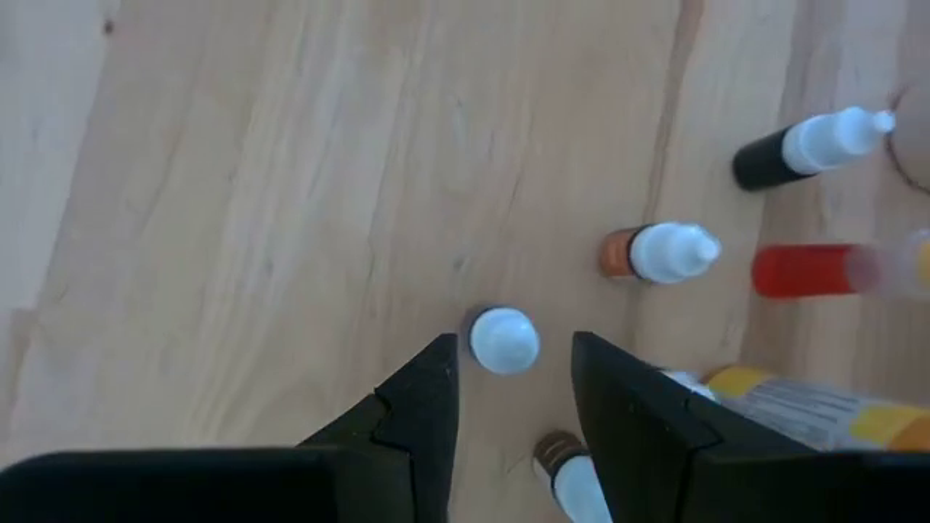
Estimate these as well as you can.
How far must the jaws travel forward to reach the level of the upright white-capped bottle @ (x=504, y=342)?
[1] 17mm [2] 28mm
2
